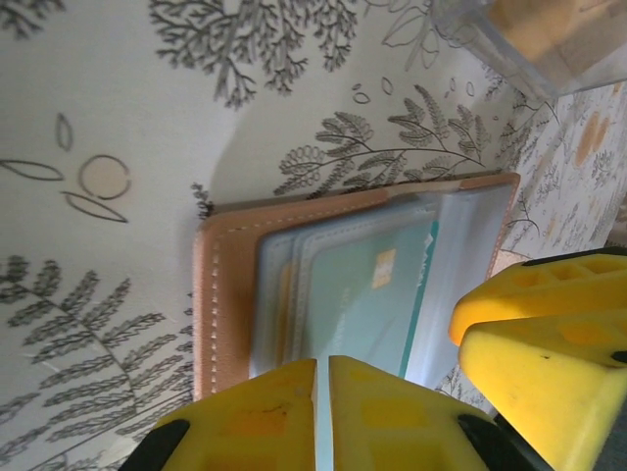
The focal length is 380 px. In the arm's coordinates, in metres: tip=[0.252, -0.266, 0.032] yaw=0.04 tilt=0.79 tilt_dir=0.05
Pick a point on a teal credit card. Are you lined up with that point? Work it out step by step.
Teal credit card: pixel (358, 294)
Where the gripper would land if it went straight down: (302, 360)
Gap right in the image ≈ 0.021 m
Gap up in the image ≈ 0.010 m
Image right, in the arm's axes = (cos(yaw), sin(yaw)) = (cos(0.04), sin(0.04)) = (0.999, 0.040)
Image up, in the arm's axes = (-sin(yaw), cos(yaw)) = (-0.040, 0.999)
Move = gap right × image right + gap up × image up = 0.021 × (0.999, 0.040) + 0.010 × (-0.040, 0.999) = (0.021, 0.011) m
Goal = tip + move = (0.252, -0.266) + (0.021, 0.011) = (0.273, -0.255) m
Length of the move = √(0.021² + 0.011²) = 0.024 m
Lined up (within 0.02 m)? 0.024 ≥ 0.02, so no
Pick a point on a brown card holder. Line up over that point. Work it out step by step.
Brown card holder: pixel (217, 294)
Where the gripper would land if it went straight down: (302, 360)
Gap right in the image ≈ -0.019 m
Gap up in the image ≈ 0.028 m
Image right, in the arm's axes = (cos(yaw), sin(yaw)) = (cos(0.04), sin(0.04)) = (0.999, 0.040)
Image up, in the arm's axes = (-sin(yaw), cos(yaw)) = (-0.040, 0.999)
Move = gap right × image right + gap up × image up = -0.019 × (0.999, 0.040) + 0.028 × (-0.040, 0.999) = (-0.020, 0.027) m
Goal = tip + move = (0.252, -0.266) + (-0.020, 0.027) = (0.232, -0.239) m
Length of the move = √((-0.020)² + 0.027²) = 0.034 m
Lined up already (within 0.02 m)? 0.034 ≥ 0.02, so no
